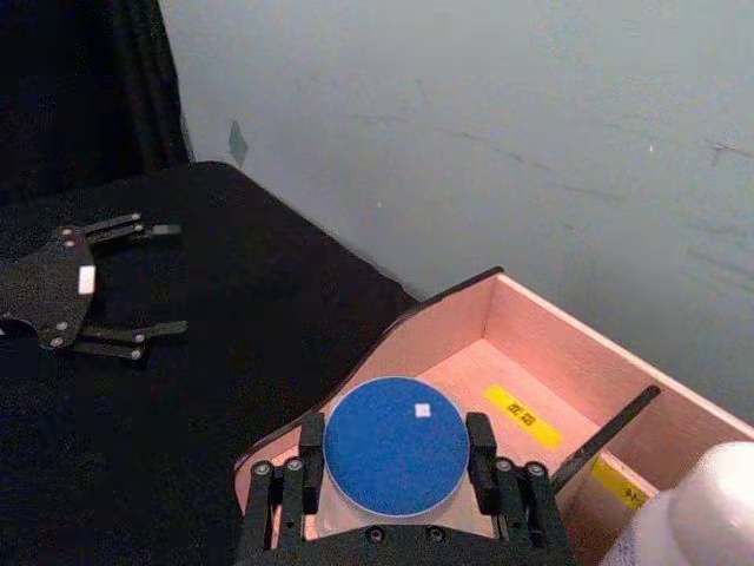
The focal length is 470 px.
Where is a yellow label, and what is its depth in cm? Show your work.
Position in the image: (524, 418)
Opposite edges: (489, 386), (558, 445)
Size in pixels = √((558 - 489)² + (445 - 386)²) = 91 px
Actual size ≈ 5.0 cm
Depth = focal length × actual size / size in pixels = 470 × 5.0 / 91 = 25.8 cm
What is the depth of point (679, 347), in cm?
29.9
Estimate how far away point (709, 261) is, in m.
0.265
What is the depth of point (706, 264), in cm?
26.7
